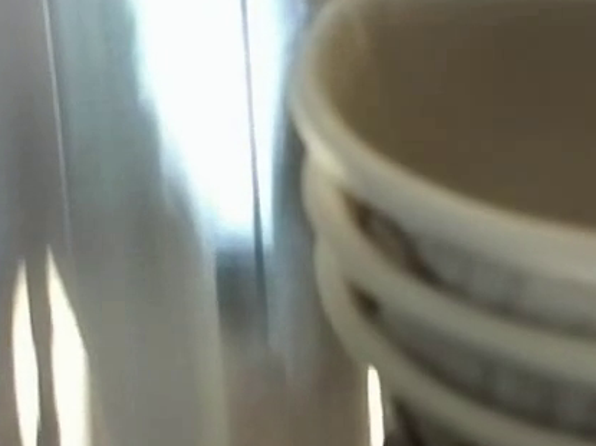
- Say how far the spot at (154,276) is from the spot at (155,247). Give it in m.
= 0.005
- Say how far the spot at (592,16) is from the spot at (308,403). Give it in m.
= 0.085
- Say how far the spot at (61,3) is from the spot at (112,247). Give it in m.
= 0.040
